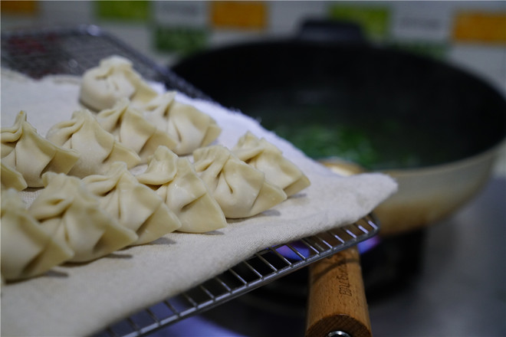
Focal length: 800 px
From the lens, point (129, 186) is about 19.8 inches away.
The dumpling on cloth seen at (78, 218) sits 18.9 inches from the camera.
Point (345, 273) has a depth from the camera of 20.1 inches.
The camera is separated from point (47, 148) by 20.7 inches.
From the lens, point (316, 224) is about 20.2 inches away.
The vector from the dumpling on cloth seen at (78, 218) to point (345, 273) has a length of 6.7 inches.
